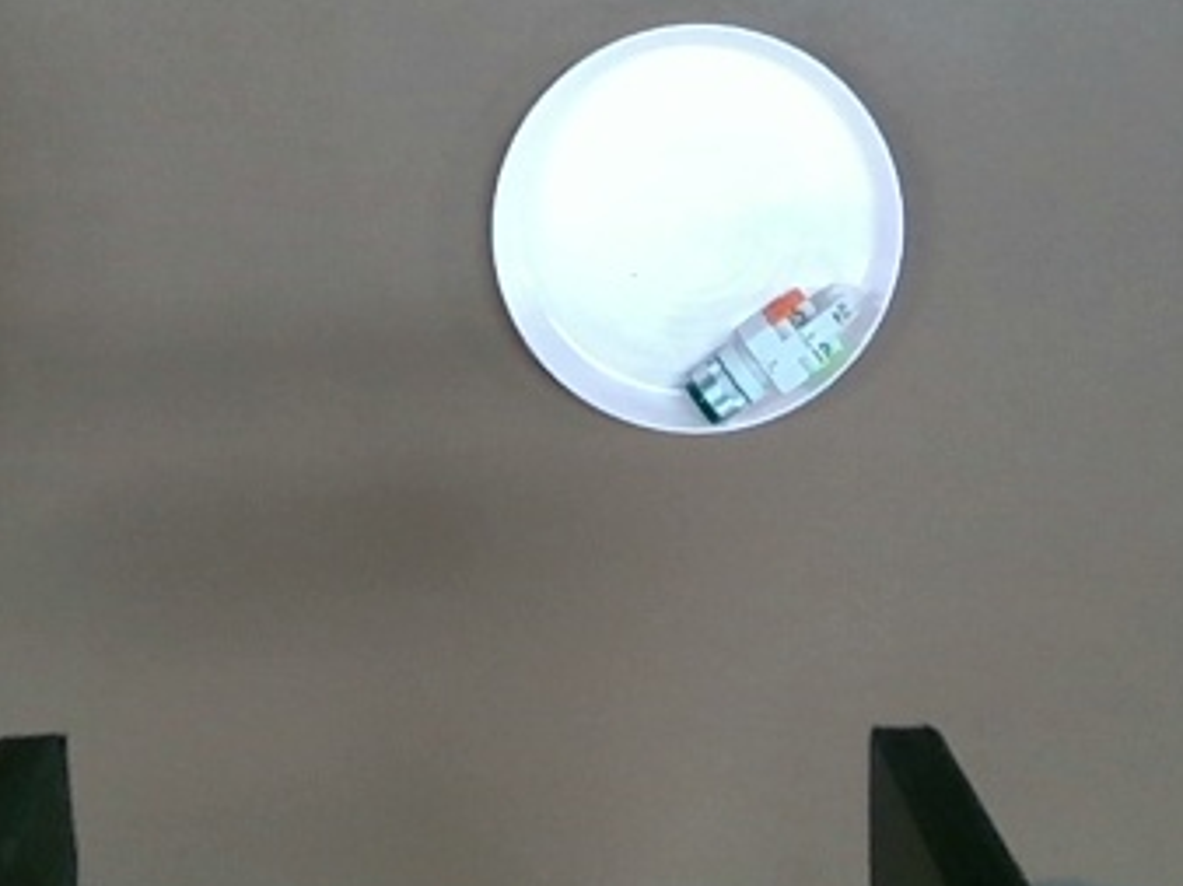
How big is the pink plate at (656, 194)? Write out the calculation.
True size ≈ 18.7 cm
Edges: (491, 229), (904, 229)
Apparent size = 904 - 491 = 413 px
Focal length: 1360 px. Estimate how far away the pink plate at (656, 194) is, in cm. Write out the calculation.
Depth = focal length * true size / apparent size = 1360 * 18.7 / 413 = 61.6 cm
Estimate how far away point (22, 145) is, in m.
0.635
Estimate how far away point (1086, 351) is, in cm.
62.9
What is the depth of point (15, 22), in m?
0.629
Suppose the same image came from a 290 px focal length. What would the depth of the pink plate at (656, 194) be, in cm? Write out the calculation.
Depth = focal length * true size / apparent size = 290 * 18.7 / 413 = 13.1 cm
